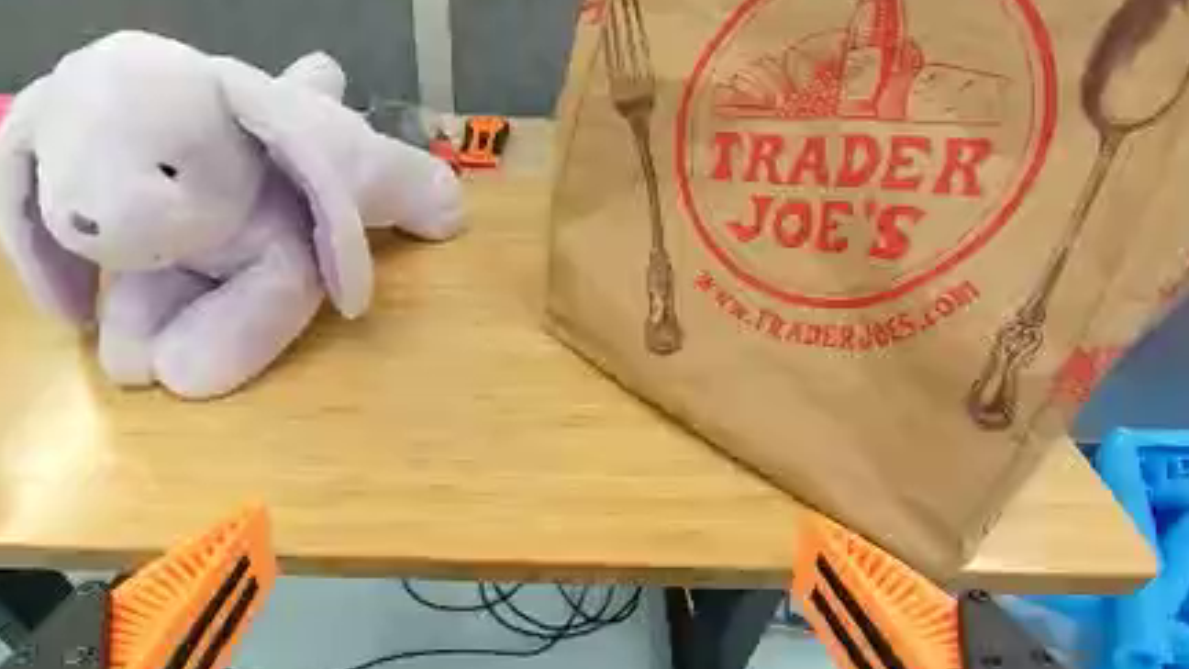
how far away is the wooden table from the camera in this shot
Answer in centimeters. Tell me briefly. In this image, the depth of the wooden table is roughly 36.6 cm.
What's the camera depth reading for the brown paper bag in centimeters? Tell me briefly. From the lens, the brown paper bag is about 33.8 cm away.
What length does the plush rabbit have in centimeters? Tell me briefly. In real life, the plush rabbit is about 26.8 cm long.
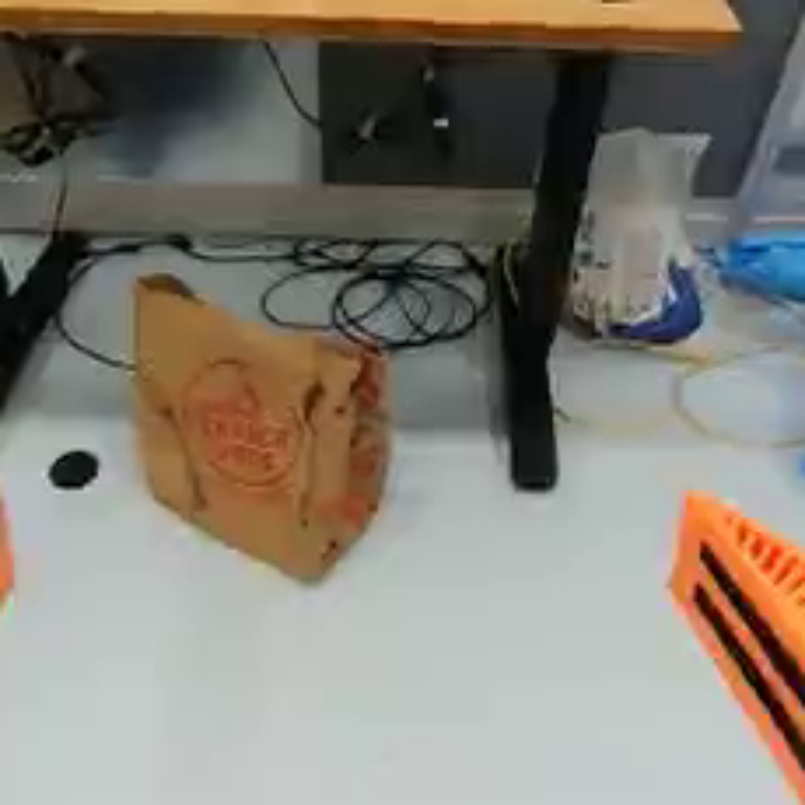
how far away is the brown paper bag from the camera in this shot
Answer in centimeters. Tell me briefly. In this image, the depth of the brown paper bag is roughly 108.8 cm.
